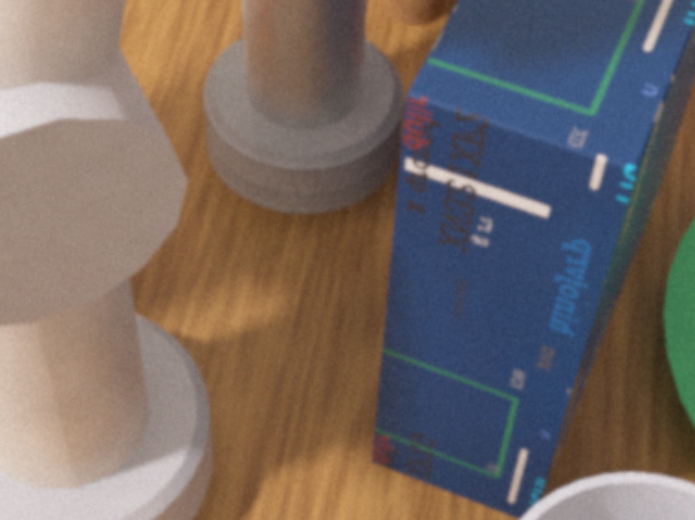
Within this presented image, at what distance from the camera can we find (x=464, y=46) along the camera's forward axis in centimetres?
36.9

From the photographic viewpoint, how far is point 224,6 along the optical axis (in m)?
0.64

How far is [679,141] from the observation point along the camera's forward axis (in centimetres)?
60.5

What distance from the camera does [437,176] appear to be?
1.243 ft

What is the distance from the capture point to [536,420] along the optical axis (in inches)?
17.65

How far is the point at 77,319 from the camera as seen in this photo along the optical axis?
396mm

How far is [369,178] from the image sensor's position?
570 mm

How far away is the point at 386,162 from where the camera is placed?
1.881ft
